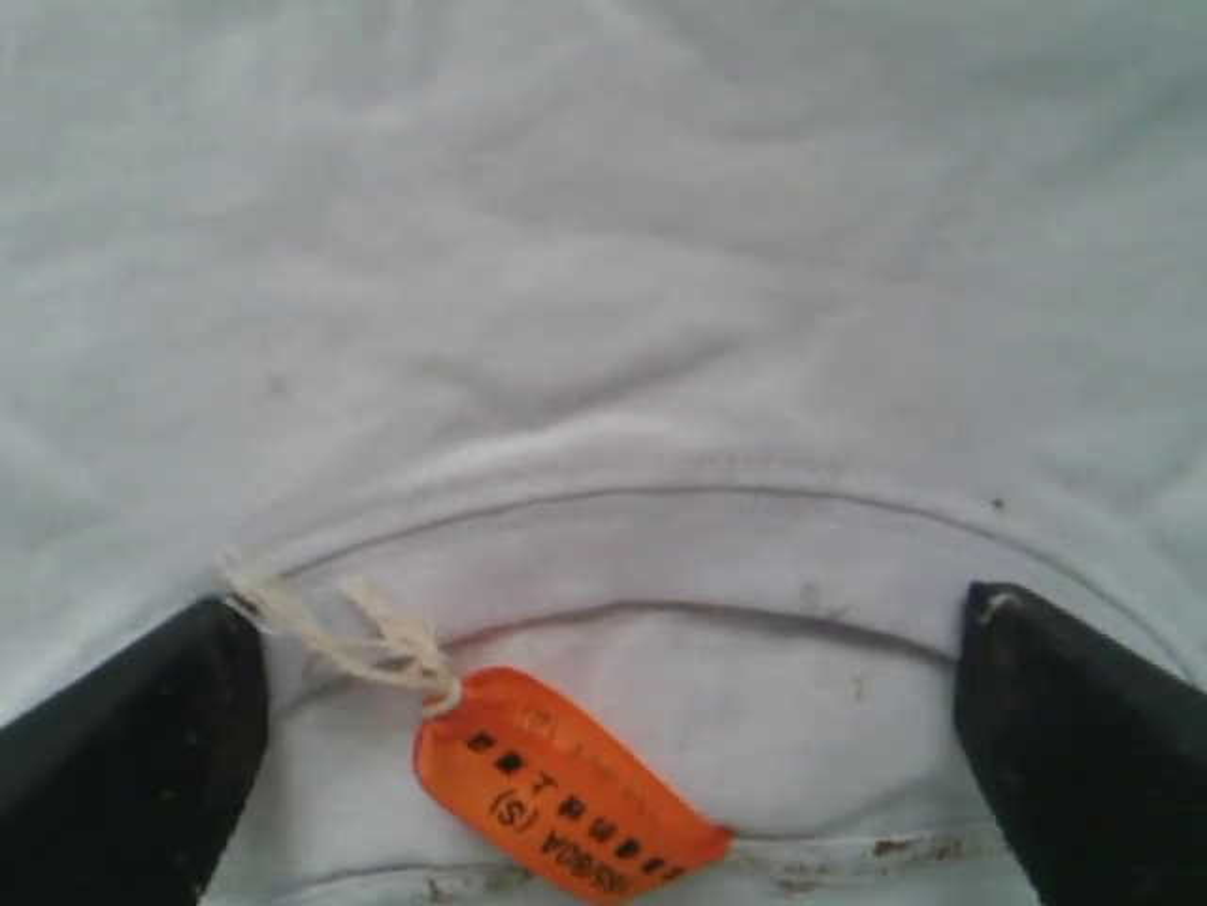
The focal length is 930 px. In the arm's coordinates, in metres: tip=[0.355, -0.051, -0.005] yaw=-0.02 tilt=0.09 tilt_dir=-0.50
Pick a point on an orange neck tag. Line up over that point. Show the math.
Orange neck tag: pixel (568, 793)
Going straight down, the gripper lands at: (607, 623)
Offset right in the picture ≈ -0.006 m
Offset up in the picture ≈ -0.013 m
Picture right, in the arm's axes = (cos(yaw), sin(yaw)) = (cos(-0.02), sin(-0.02)) = (1.000, -0.020)
Picture up, in the arm's axes = (-sin(yaw), cos(yaw)) = (0.020, 1.000)
Move = offset right * picture right + offset up * picture up = -0.006 * (1.000, -0.020) + (-0.013) * (0.020, 1.000) = (-0.006, -0.013) m
New position = tip + move = (0.355, -0.051) + (-0.006, -0.013) = (0.349, -0.064) m
Distance to move = sqrt((-0.006)^2 + (-0.013)^2) = 0.014 m
Lined up already (within 0.02 m)? 0.014 < 0.02, so yes
